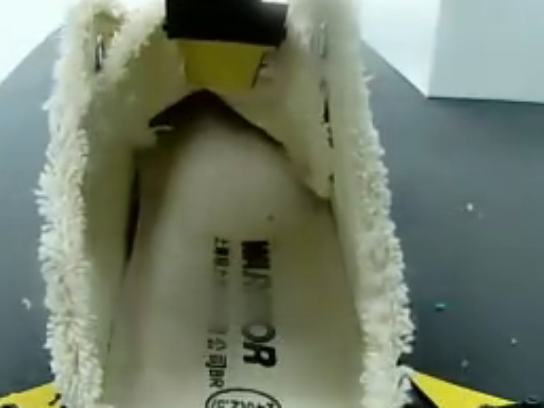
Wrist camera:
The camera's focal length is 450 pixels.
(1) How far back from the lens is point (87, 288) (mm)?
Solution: 88mm.
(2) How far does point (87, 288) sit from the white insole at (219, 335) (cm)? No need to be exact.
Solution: 4cm.
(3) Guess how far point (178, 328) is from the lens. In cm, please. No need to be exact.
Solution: 11cm.
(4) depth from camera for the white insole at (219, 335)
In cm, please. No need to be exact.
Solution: 11cm.
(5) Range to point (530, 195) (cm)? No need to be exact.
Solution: 21cm.
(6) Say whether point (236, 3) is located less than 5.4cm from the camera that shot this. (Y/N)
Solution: N.
